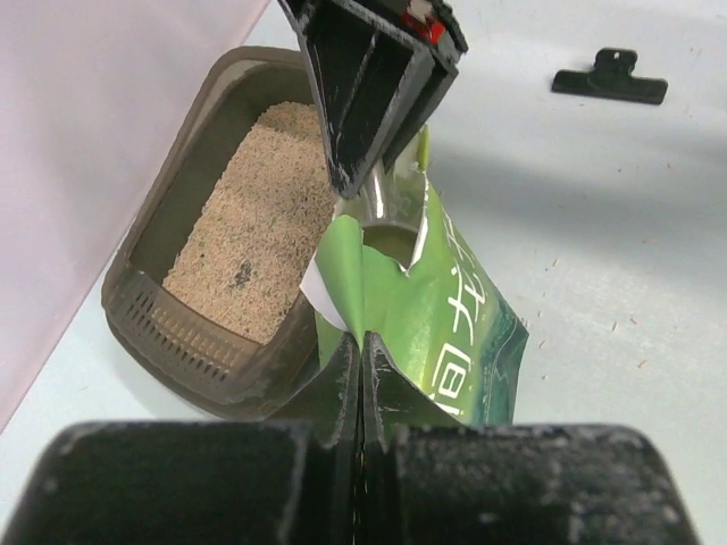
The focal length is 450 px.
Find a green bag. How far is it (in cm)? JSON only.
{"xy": [394, 273], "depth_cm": 17.7}
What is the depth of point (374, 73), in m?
0.217
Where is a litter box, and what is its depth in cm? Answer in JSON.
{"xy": [231, 375], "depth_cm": 38.9}
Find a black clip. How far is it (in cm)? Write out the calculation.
Pixel: (611, 80)
Edges: (608, 98), (614, 49)
Apparent span = √((614 − 608)² + (98 − 49)²) = 49 px
Actual span ≈ 4.7 cm
Distance from the camera = focal length × actual span / apparent span = 450 × 4.7 / 49 = 43.2 cm
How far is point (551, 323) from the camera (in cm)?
39.6
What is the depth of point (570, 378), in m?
0.379
